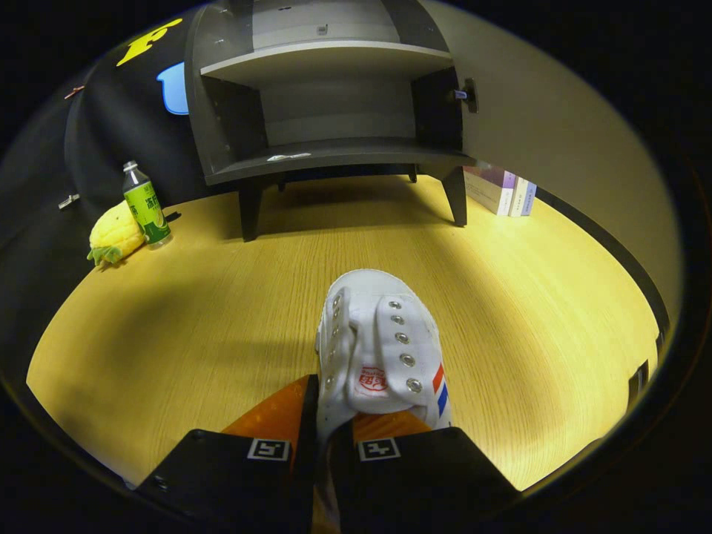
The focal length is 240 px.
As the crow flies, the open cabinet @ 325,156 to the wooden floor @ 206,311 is 0.245 m.
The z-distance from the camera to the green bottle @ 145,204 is 0.303 m.
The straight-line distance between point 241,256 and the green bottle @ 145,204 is 0.247 m.
